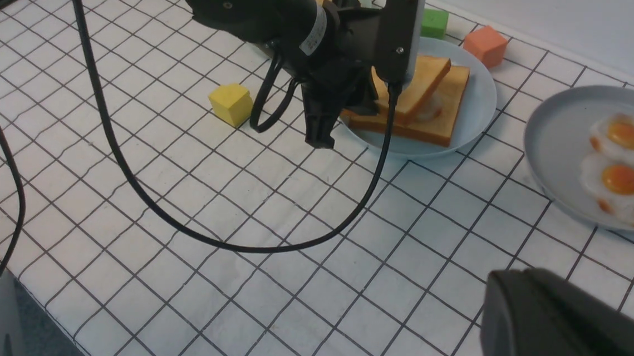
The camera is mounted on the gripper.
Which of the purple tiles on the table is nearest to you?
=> None; the tiles are white.
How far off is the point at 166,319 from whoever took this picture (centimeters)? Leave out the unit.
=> 48.8
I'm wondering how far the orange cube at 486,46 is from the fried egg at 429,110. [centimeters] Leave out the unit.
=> 13.1
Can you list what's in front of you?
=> Toast, fried eggs, two plates, coloured blocks, a black gripper and a cable.
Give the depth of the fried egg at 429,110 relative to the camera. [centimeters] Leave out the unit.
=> 55.5
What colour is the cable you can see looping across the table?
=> The cable is black.
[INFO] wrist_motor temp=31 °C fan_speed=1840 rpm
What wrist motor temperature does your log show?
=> 31 °C
